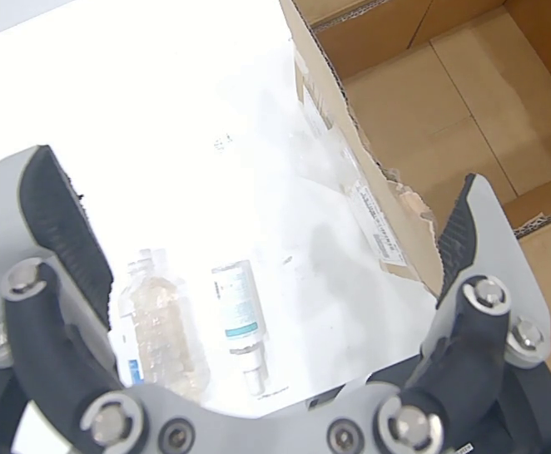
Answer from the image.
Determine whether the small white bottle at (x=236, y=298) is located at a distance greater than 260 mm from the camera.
Yes
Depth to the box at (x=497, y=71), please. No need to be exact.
468 mm
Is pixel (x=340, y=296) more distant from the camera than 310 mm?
Yes
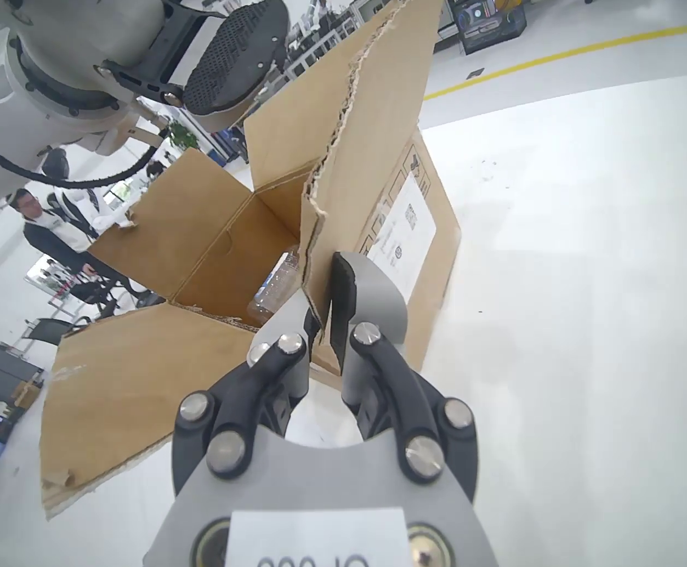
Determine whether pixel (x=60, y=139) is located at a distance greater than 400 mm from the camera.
No
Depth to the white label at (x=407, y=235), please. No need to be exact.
220 mm
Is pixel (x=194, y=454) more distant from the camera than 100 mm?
No
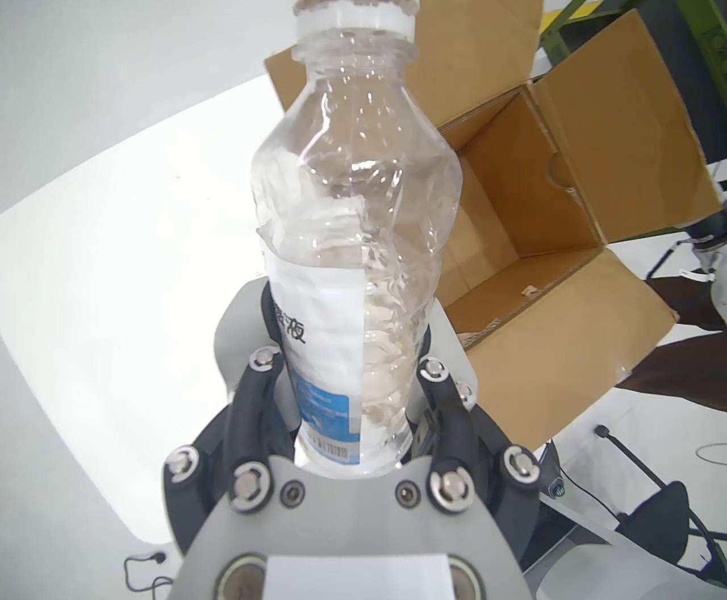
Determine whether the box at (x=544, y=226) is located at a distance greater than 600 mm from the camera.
No
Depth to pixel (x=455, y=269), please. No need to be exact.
480 mm
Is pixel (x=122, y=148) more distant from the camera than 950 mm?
No
